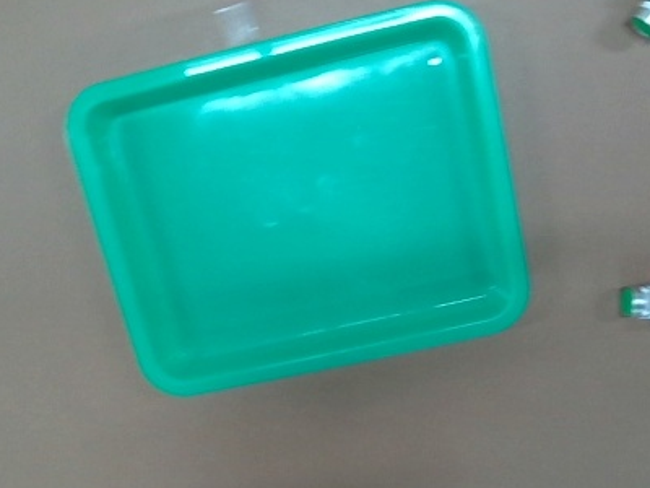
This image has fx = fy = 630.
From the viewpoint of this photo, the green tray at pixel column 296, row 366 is 55.6 cm away.
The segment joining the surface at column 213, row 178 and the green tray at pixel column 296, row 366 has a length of 17.9 cm.
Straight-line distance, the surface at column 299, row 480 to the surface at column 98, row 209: 31.7 cm.
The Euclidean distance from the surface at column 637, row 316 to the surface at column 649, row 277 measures 3.8 cm.
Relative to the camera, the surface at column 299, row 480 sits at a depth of 60.7 cm.
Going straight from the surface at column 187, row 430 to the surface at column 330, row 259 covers 22.0 cm.
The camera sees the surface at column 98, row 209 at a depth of 53.1 cm.
